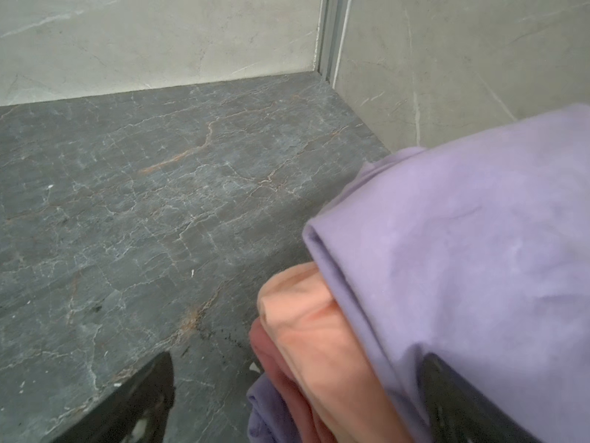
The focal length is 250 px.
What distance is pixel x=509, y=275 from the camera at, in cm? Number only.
9.0
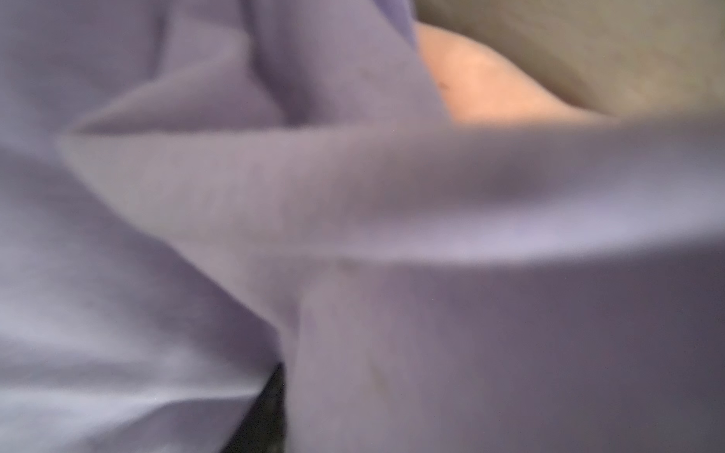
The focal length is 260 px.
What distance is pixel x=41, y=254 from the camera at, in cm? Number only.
6.0
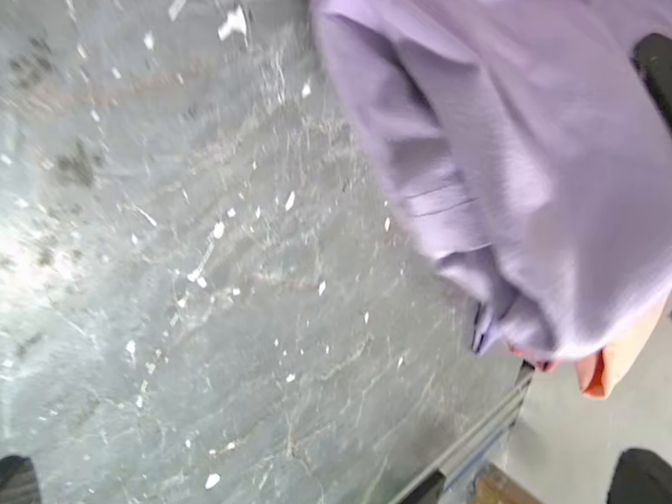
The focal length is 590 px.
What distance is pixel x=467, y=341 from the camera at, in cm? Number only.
49.9
